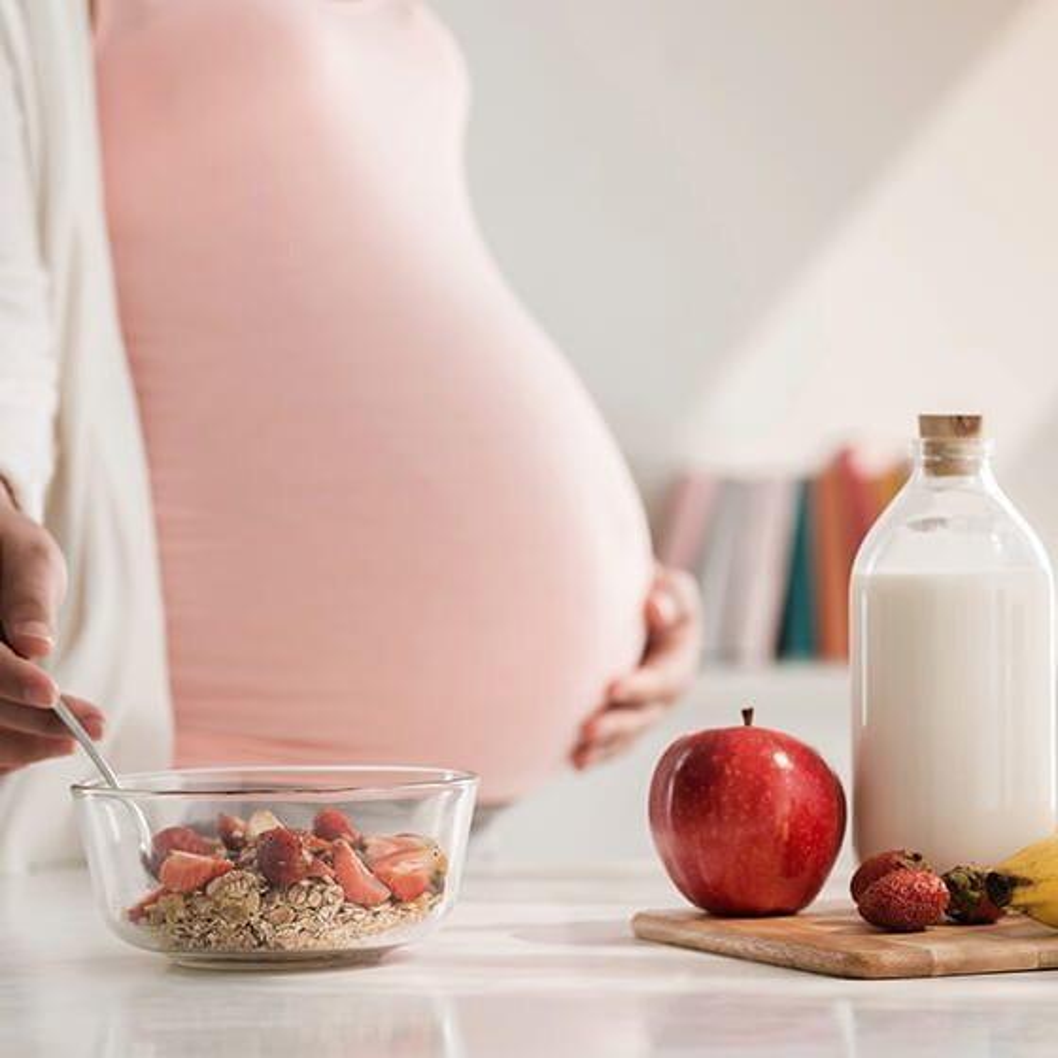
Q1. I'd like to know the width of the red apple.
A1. About 0.3 feet

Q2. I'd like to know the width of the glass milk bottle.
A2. About 0.3 feet

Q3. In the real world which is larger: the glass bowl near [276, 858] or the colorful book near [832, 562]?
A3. The colorful book

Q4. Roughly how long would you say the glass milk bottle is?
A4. About 0.6 feet

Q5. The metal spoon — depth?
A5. About 4.4 feet

